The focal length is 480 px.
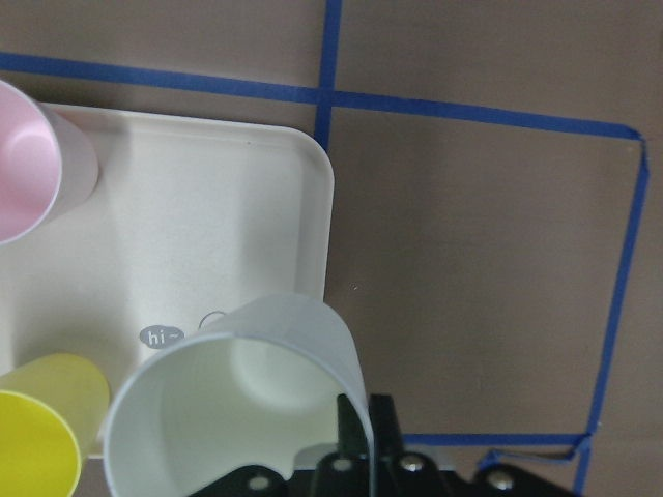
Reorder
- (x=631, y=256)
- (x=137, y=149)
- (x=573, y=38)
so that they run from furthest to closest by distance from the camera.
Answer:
(x=631, y=256) → (x=573, y=38) → (x=137, y=149)

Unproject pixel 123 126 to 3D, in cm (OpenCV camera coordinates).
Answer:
(-12.8, -7.6, 29.3)

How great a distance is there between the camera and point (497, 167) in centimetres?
33.5

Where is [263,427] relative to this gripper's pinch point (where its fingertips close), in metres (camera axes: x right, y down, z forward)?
(-0.043, 0.020, 0.050)

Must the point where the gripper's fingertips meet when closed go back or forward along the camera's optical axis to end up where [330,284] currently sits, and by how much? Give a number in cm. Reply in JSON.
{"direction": "forward", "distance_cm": 17.2}

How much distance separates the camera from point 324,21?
0.302 metres

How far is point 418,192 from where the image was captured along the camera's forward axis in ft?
1.082

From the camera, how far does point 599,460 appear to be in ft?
1.279

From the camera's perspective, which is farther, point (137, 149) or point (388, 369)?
point (388, 369)

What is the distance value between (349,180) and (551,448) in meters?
0.268

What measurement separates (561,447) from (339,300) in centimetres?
22.1

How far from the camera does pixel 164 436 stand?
17.1 cm

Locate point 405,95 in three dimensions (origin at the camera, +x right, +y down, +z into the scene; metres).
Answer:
(0.047, -0.102, 0.317)

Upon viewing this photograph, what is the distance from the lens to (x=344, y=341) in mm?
194

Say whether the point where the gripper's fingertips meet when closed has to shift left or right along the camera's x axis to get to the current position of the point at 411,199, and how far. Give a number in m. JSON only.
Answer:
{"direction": "right", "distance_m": 0.041}

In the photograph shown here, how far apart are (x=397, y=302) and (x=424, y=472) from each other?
233mm

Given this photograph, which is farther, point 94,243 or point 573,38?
point 573,38

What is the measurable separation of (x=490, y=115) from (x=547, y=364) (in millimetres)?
193

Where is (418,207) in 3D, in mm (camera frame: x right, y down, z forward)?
(58, -30, 332)

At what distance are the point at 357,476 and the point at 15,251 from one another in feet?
0.919

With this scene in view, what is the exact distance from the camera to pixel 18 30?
0.911 ft

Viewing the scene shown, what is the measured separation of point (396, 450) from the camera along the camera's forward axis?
121 millimetres

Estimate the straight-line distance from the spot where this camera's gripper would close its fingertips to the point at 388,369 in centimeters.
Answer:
19.3

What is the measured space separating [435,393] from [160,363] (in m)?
0.243

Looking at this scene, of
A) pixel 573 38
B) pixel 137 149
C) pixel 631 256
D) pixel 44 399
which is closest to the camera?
pixel 44 399

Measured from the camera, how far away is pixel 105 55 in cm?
28.7
